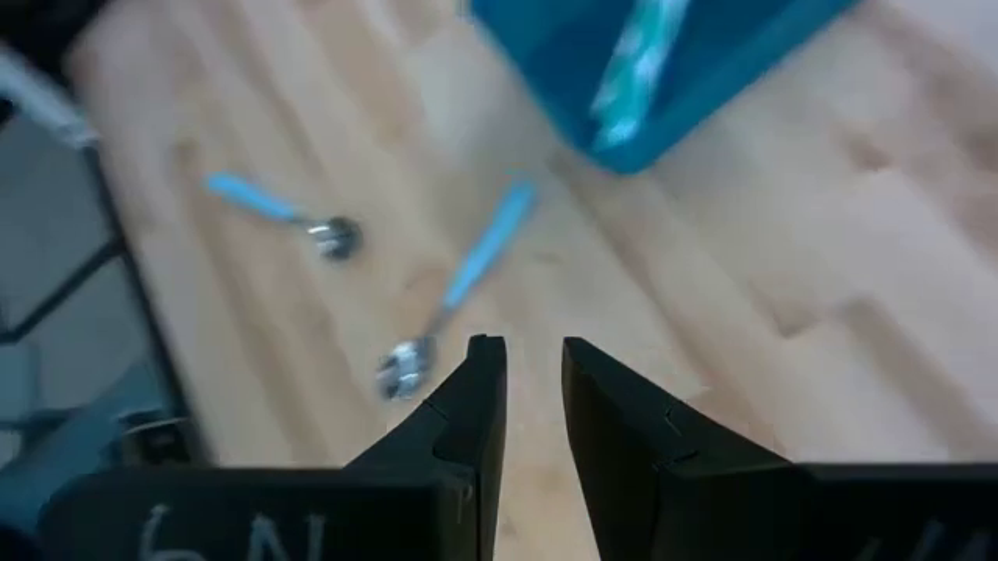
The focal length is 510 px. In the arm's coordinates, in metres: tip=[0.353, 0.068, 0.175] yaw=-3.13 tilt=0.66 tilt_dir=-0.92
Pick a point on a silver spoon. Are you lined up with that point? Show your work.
Silver spoon: at (334, 232)
Going straight down, the gripper lands at: (657, 359)
Offset right in the image ≈ -0.205 m
Offset up in the image ≈ 0.084 m
Image right, in the arm's axes = (cos(yaw), sin(yaw)) = (cos(-3.13), sin(-3.13)) = (-1.000, -0.012)
Image up, in the arm's axes = (-sin(yaw), cos(yaw)) = (0.012, -1.000)
Move = offset right × image right + offset up × image up = -0.205 × (-1.000, -0.012) + 0.084 × (0.012, -1.000) = (0.206, -0.082) m
Goal = tip + move = (0.353, 0.068) + (0.206, -0.082) = (0.559, -0.014) m
Distance to move = √(0.206² + (-0.082)²) = 0.222 m
Lined up (within 0.02 m)? 0.222 ≥ 0.02, so no
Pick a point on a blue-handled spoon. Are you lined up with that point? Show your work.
Blue-handled spoon: at (410, 359)
Going straight down, the gripper lands at: (657, 359)
Offset right in the image ≈ -0.143 m
Offset up in the image ≈ 0.000 m
Image right, in the arm's axes = (cos(yaw), sin(yaw)) = (cos(-3.13), sin(-3.13)) = (-1.000, -0.012)
Image up, in the arm's axes = (-sin(yaw), cos(yaw)) = (0.012, -1.000)
Move = offset right × image right + offset up × image up = -0.143 × (-1.000, -0.012) + 0.000 × (0.012, -1.000) = (0.143, 0.002) m
Goal = tip + move = (0.353, 0.068) + (0.143, 0.002) = (0.496, 0.070) m
Distance to move = √(0.143² + 0.002²) = 0.143 m
Lined up (within 0.02 m)? 0.143 ≥ 0.02, so no
